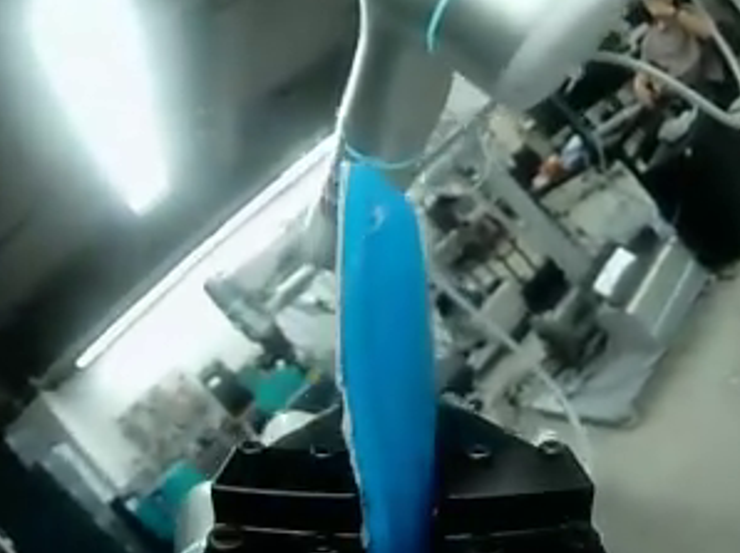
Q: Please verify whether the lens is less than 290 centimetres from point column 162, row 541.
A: Yep.
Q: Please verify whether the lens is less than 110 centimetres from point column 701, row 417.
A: Nope.
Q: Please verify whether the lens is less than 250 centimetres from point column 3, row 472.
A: Yep.
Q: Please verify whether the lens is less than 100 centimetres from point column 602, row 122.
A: Nope.
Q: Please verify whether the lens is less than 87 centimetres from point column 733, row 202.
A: Nope.
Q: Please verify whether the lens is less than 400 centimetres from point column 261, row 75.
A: Nope.
